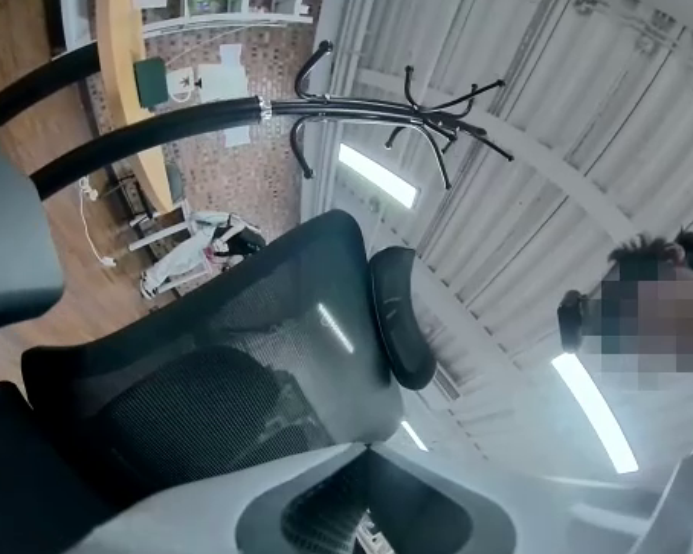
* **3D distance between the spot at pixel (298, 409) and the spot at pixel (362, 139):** 3.01 metres.
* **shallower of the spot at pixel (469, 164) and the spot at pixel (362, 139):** The spot at pixel (469, 164).
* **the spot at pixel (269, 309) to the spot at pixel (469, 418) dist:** 3.57 metres.
